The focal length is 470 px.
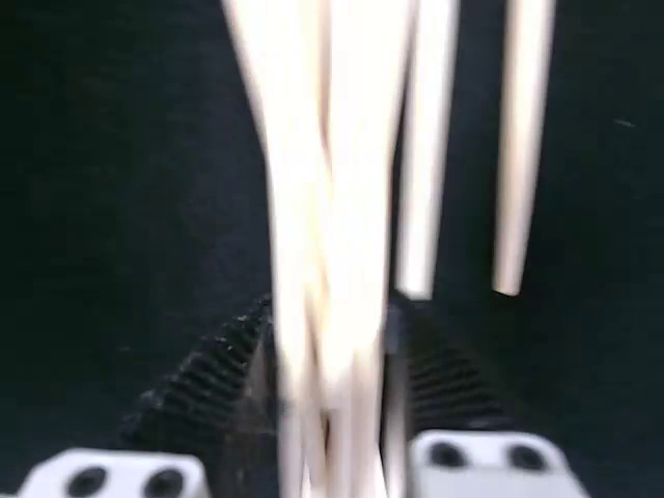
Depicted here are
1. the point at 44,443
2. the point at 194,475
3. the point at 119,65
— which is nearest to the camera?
the point at 194,475

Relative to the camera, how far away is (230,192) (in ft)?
0.375

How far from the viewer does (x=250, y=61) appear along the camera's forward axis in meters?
0.101

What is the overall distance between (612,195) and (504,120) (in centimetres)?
3.5

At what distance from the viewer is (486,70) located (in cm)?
10.5

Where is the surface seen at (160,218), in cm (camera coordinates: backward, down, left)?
(-11.6, -0.8, 4.5)

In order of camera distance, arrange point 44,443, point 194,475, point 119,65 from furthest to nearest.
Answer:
1. point 44,443
2. point 119,65
3. point 194,475

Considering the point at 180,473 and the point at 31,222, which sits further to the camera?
the point at 31,222

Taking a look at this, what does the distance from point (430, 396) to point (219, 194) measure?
67 millimetres

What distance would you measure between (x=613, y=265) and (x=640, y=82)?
46 mm

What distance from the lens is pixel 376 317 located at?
11.9 centimetres

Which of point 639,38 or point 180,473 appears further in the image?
point 639,38

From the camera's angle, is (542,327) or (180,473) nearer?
(180,473)

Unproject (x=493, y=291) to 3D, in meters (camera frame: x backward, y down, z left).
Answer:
(-0.127, 0.011, -0.041)

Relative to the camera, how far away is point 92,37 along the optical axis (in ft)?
0.329

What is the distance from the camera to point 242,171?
112mm

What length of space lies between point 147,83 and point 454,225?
0.080 m

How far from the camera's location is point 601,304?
5.14 inches

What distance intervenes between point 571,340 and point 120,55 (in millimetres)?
137

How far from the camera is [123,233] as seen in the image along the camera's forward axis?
117 millimetres

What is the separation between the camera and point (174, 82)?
4.11 inches

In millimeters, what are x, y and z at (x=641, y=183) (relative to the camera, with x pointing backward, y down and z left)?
(-117, -17, -75)

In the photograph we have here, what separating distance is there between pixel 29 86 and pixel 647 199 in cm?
15.0
